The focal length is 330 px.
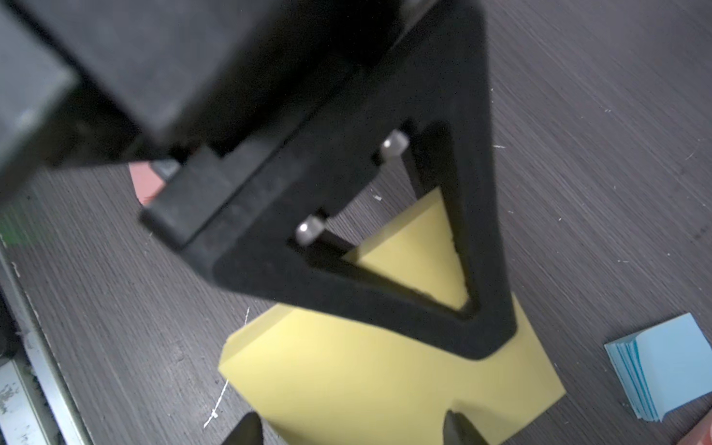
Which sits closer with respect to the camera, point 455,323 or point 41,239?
point 455,323

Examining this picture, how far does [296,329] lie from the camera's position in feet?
0.275

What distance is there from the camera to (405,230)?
0.271ft

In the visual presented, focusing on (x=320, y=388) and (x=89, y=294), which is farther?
(x=89, y=294)

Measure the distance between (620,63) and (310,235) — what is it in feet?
1.361

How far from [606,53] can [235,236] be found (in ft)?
1.399

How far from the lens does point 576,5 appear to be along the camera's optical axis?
14.09 inches

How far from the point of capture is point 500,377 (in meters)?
0.096

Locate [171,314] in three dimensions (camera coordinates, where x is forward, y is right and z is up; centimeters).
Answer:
(24.0, -13.7, -6.4)

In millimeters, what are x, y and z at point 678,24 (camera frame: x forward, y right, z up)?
(356, 345, 196)

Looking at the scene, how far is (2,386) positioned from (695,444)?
476 mm

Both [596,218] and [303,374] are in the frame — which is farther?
[596,218]

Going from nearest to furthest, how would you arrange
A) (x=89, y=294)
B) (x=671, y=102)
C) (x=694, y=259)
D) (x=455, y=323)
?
(x=455, y=323)
(x=89, y=294)
(x=694, y=259)
(x=671, y=102)

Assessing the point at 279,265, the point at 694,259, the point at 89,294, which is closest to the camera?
the point at 279,265

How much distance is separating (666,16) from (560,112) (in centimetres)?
18.4

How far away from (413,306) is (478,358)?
0.028 meters

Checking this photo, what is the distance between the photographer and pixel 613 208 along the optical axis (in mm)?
281

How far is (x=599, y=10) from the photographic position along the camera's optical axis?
1.172 feet

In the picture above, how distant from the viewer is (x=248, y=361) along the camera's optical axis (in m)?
0.084

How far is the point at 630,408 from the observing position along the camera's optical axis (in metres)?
0.230

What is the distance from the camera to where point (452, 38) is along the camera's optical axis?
0.182 feet

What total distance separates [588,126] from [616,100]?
0.146 ft

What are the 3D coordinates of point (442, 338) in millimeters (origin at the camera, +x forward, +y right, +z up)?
(83, 23, -29)
